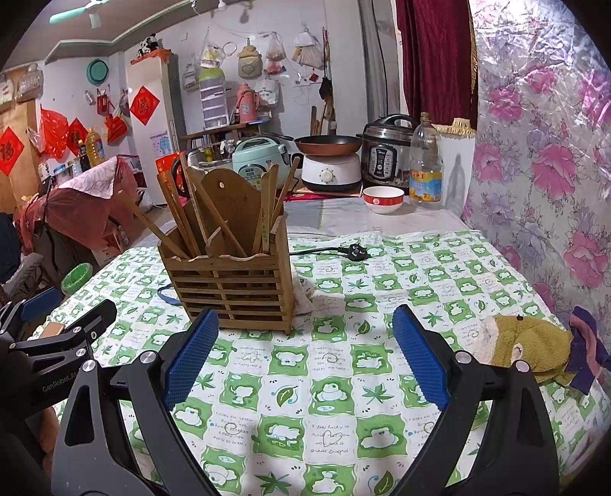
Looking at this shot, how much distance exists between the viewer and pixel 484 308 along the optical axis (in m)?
0.26

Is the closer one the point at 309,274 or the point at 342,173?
the point at 309,274

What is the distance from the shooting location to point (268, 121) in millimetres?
2082

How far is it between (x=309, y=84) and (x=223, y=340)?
236.8 centimetres

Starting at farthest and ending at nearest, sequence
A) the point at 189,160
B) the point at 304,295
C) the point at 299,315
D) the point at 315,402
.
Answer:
the point at 189,160 > the point at 304,295 > the point at 299,315 > the point at 315,402

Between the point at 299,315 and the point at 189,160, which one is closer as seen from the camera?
the point at 299,315

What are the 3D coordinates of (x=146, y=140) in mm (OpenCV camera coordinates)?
(-1719, -1110, 1915)

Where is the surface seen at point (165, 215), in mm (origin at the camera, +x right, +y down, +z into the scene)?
(-1438, -292, 2095)

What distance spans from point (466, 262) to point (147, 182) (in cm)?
292.6

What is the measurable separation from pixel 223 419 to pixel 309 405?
0.09 meters

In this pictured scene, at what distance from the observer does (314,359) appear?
240 mm

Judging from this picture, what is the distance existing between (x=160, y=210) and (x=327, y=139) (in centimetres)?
222.1

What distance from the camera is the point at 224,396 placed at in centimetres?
19.9

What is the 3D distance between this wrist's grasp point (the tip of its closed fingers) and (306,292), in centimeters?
22.2

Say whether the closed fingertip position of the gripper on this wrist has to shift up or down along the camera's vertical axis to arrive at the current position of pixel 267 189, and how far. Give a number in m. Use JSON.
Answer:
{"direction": "up", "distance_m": 0.077}

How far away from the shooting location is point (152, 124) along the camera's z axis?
1813 millimetres

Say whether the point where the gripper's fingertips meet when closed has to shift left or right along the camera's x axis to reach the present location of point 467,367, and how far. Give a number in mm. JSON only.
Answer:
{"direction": "right", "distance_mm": 55}

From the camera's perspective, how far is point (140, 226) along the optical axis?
6.425 ft

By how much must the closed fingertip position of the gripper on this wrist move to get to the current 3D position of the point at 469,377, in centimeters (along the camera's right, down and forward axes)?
(5.3, 0.8, -7.4)

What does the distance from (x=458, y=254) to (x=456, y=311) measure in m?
0.17

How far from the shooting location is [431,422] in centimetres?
14.7

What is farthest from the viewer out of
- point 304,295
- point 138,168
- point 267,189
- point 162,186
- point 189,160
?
point 138,168

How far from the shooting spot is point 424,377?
0.07m

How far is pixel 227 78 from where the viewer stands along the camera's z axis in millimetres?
1858

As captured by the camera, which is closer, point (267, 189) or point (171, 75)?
point (267, 189)

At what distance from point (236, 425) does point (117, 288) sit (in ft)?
1.35

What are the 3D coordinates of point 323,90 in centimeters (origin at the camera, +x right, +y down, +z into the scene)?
(16.8, -147.8, 191.1)
